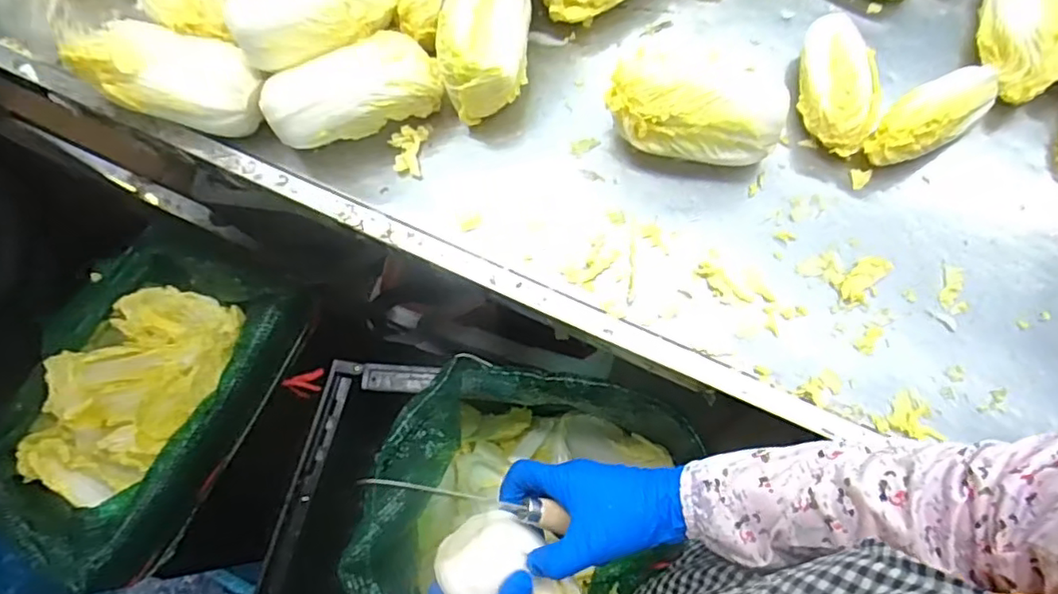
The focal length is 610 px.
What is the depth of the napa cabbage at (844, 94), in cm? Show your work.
Edges: (843, 12), (838, 156)
Actual size ~ 12.6 cm
Apparent size = sqrt((843 - 838)**2 + (156 - 12)**2) = 144 px
Depth = focal length * actual size / apparent size = 610 * 12.6 / 144 = 53.4 cm
